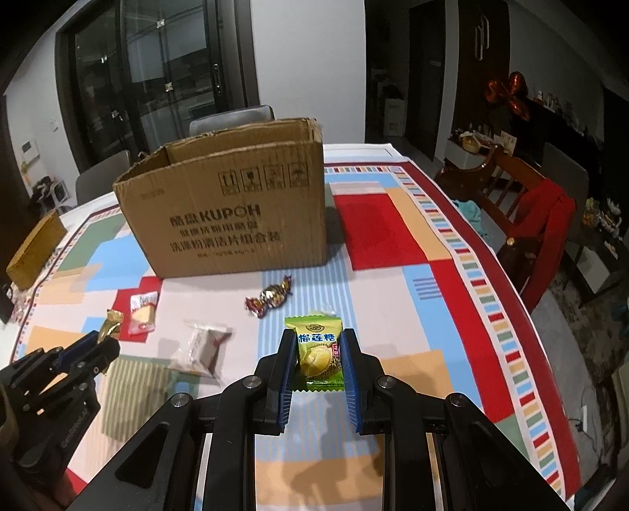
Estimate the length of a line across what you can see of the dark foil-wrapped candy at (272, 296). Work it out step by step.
Real size ≈ 5.2 cm
Edge pixels: (249, 310), (290, 286)
Size in pixels = √((290 - 249)² + (310 - 286)²) = 48 px
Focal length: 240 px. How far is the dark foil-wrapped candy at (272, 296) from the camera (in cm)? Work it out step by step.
Depth = focal length × real size / size in pixels = 240 × 5.2 / 48 = 26.0 cm
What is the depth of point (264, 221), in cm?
23.4
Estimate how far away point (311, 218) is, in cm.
23.6
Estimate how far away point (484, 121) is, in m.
1.691
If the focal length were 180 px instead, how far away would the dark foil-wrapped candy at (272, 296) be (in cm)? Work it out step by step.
Depth = focal length × real size / size in pixels = 180 × 5.2 / 48 = 19.5 cm
